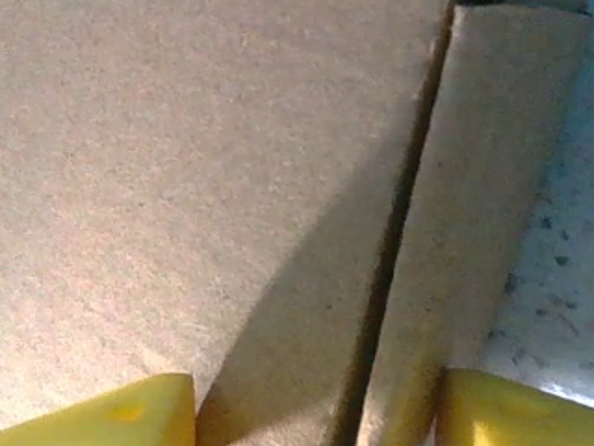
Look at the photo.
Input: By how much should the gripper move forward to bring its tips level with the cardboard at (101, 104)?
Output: 3.0 cm
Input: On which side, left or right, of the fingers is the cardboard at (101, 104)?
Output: Left
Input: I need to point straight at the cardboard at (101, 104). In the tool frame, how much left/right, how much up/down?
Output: Left: 3.2 cm, then up: 2.9 cm
